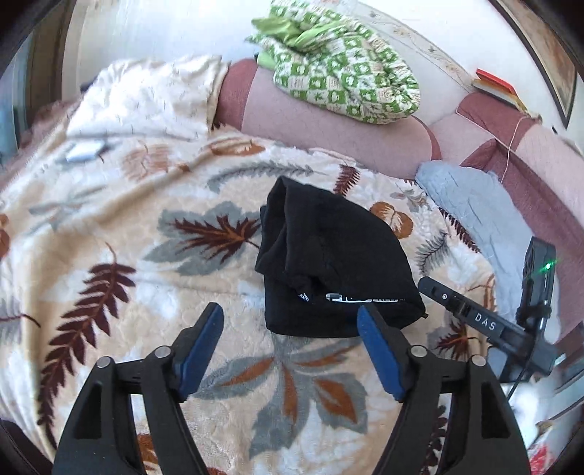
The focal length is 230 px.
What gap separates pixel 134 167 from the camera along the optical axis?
1.002 ft

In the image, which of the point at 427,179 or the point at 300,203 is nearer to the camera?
the point at 300,203

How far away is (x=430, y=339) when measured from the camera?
0.240m

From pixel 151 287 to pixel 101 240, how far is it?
0.099m

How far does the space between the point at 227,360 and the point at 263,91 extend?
593 mm

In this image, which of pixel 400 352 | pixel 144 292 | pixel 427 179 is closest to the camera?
pixel 400 352

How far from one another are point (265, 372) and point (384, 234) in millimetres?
220

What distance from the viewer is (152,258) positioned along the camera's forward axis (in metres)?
0.211

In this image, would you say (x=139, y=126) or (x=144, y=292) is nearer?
(x=144, y=292)

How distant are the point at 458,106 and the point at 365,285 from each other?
1.130m

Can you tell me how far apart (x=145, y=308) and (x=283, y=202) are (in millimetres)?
178

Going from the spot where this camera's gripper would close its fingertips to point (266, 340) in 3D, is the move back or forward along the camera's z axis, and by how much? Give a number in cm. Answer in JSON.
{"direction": "forward", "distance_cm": 6.2}

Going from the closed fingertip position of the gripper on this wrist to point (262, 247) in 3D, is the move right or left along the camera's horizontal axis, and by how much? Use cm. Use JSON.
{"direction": "left", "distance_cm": 2.7}

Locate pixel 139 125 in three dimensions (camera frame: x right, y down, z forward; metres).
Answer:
(-0.330, -0.262, 0.355)

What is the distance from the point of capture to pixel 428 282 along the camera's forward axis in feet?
0.653

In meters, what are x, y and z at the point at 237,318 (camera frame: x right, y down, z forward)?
(-0.050, 0.068, 0.199)

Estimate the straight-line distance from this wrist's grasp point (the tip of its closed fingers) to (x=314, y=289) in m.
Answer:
0.074

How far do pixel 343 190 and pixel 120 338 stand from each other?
1.458 feet

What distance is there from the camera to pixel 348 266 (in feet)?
0.728

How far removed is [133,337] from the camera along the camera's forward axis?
5.86 inches

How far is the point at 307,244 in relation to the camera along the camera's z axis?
213mm

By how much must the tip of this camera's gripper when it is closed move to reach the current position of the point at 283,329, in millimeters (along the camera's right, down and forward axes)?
(-7, 42, 65)

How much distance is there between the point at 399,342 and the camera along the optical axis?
0.257ft

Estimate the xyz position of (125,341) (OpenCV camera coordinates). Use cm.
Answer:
(-14.3, 8.3, 14.3)

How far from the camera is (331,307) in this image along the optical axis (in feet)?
0.658

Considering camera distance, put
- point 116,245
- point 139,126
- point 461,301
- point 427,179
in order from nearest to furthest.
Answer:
point 461,301, point 116,245, point 139,126, point 427,179

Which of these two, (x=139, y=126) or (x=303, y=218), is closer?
(x=303, y=218)
